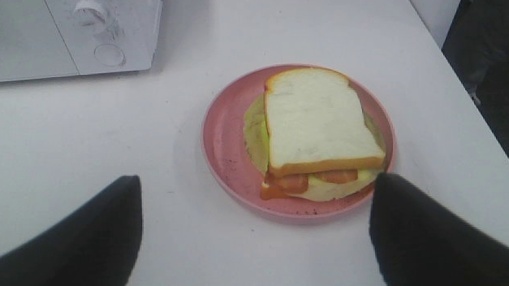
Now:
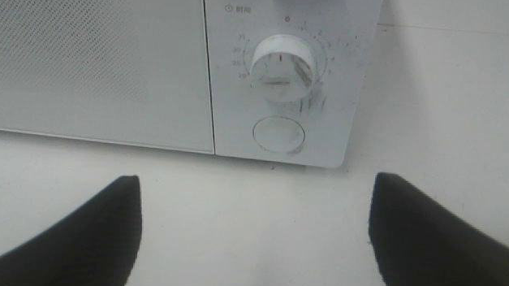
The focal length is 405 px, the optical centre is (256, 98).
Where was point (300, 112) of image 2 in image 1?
[114, 39]
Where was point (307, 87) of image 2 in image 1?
[104, 24]
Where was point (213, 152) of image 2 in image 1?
[78, 73]
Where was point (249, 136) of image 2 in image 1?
[94, 58]
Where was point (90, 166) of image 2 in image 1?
[7, 96]
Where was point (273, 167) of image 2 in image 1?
[119, 77]
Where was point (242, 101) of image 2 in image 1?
[80, 38]
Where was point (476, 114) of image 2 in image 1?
[244, 27]
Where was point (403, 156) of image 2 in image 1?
[196, 57]
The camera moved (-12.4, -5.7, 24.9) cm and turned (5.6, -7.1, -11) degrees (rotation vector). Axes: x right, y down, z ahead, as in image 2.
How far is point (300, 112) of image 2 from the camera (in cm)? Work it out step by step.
Match in image 1: (114, 39)
Lens distortion: small
With the camera's turn undone = (114, 39) rotated by (-5.6, 7.1, 11) degrees = (179, 60)
Parallax in x = 179 − 300 = -121 px
Pixels from centre = 179 − 256 = -77 px
Depth = (focal length × move right − pixels from centre × move ahead) / parallax = (405 × (-12.4) − (-77) × 24.9) / (-121) = (-5022 − (-1917.3)) / (-121) = -3104.7 / (-121) = 25.7 cm
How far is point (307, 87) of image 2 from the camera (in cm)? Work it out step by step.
Match in image 1: (104, 24)
Lens distortion: small
With the camera's turn undone = (104, 24) rotated by (-5.6, 7.1, 11) degrees = (173, 45)
Parallax in x = 173 − 307 = -134 px
Pixels from centre = 173 − 256 = -83 px
Depth = (focal length × move right − pixels from centre × move ahead) / parallax = (405 × (-12.4) − (-83) × 24.9) / (-134) = (-5022 − (-2066.7)) / (-134) = -2955.3 / (-134) = 22.1 cm
